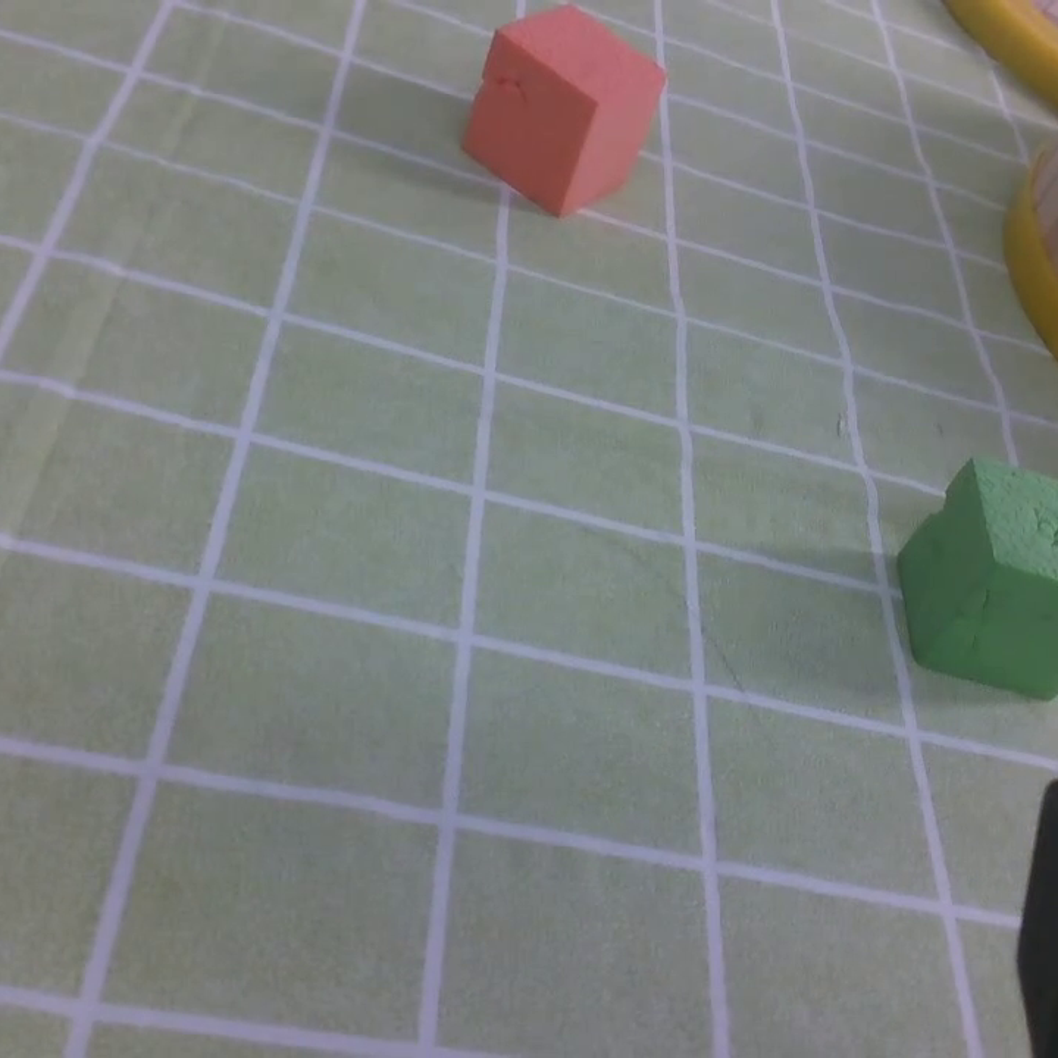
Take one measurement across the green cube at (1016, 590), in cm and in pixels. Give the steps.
Real size ≈ 4.6 cm
Endpoints: (989, 685), (1050, 478)
Apparent size = √((1050 − 989)² + (685 − 478)²) = 216 px
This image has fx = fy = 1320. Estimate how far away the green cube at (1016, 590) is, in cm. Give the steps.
Depth = focal length × real size / apparent size = 1320 × 4.6 / 216 = 28.1 cm
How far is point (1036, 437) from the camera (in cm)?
36.0
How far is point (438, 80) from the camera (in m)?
0.375
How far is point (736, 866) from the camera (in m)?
0.229
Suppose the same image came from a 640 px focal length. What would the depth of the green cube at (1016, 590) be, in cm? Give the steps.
Depth = focal length × real size / apparent size = 640 × 4.6 / 216 = 13.6 cm
